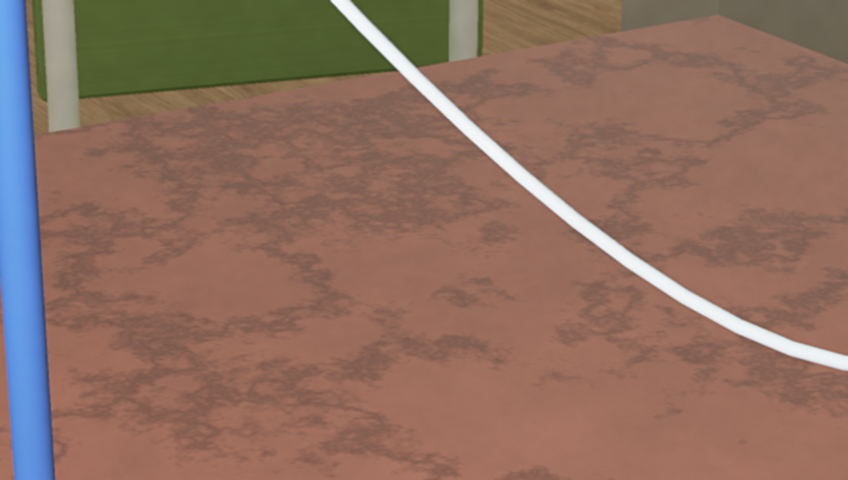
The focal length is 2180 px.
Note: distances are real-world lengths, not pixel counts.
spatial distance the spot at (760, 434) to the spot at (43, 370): 35.3 cm
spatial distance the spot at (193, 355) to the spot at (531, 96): 40.9 cm
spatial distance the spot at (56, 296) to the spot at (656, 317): 28.1 cm
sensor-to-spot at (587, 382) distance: 94.6 cm
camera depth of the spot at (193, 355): 96.8 cm
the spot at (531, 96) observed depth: 131.5 cm
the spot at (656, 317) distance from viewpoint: 101.1 cm
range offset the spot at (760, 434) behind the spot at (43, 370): 24.2 cm
